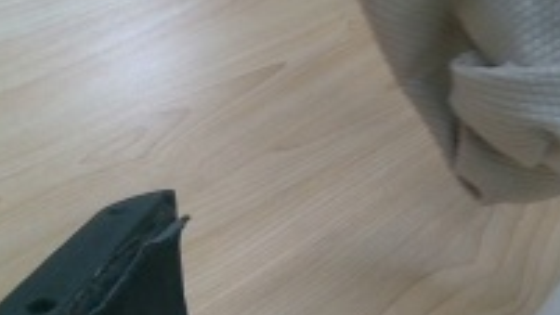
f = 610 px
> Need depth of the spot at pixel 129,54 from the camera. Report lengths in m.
0.346 meters
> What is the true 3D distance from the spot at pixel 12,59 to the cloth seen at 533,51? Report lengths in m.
0.260 meters
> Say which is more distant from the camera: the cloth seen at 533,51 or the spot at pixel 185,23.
The spot at pixel 185,23
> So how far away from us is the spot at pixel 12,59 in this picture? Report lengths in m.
0.329 meters
